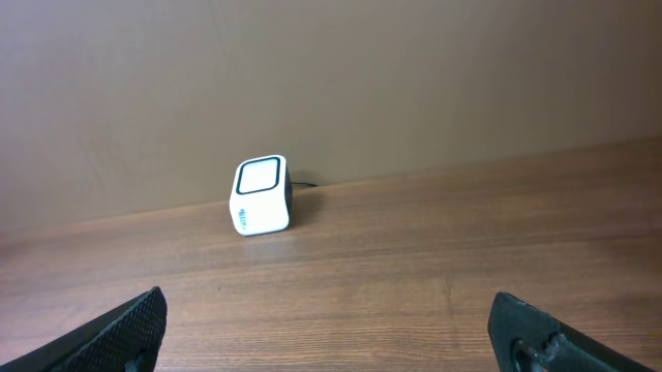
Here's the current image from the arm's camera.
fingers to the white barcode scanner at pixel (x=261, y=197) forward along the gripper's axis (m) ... 0.384
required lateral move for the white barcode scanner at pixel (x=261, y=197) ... left
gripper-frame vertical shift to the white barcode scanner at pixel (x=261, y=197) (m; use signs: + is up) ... -0.159
